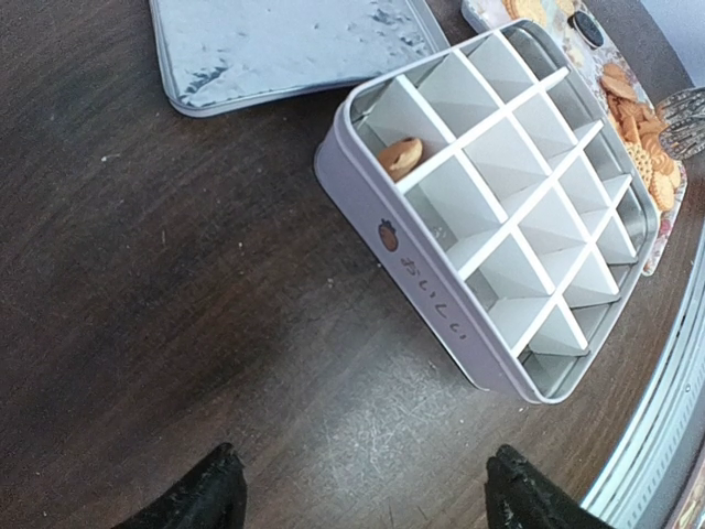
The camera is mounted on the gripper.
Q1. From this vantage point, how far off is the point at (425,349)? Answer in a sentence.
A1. The point at (425,349) sits 20.3 centimetres from the camera.

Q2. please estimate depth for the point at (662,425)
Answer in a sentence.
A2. The estimated depth of the point at (662,425) from the camera is 28.5 centimetres.

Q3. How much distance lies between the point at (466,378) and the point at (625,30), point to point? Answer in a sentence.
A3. distance from the point at (466,378) to the point at (625,30) is roughly 54.0 centimetres

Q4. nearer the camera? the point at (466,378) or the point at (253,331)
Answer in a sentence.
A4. Looking at the point at (466,378) and the point at (253,331), the camera sits closer to the point at (253,331).

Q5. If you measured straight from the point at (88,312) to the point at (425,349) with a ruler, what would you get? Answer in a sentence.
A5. The straight-line distance between the point at (88,312) and the point at (425,349) is 18.0 centimetres.

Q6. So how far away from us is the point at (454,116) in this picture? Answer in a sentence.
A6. The point at (454,116) sits 19.8 centimetres from the camera.

